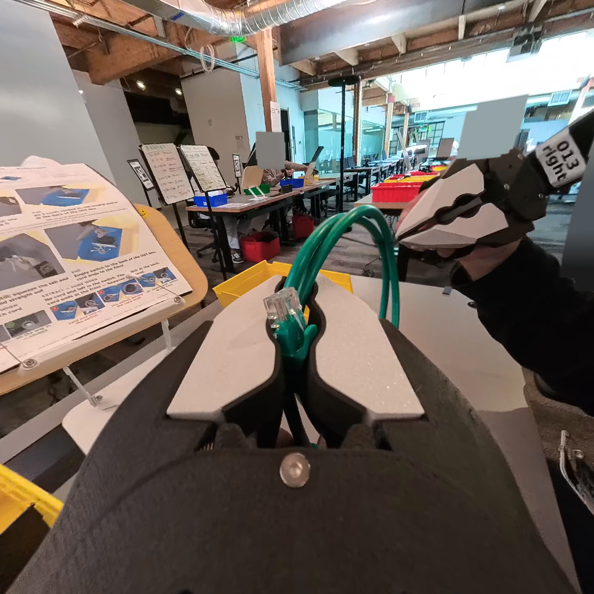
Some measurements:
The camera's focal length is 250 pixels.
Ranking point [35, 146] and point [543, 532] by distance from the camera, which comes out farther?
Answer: point [35, 146]
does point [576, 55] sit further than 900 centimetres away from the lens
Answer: no
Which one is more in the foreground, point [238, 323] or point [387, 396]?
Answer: point [387, 396]
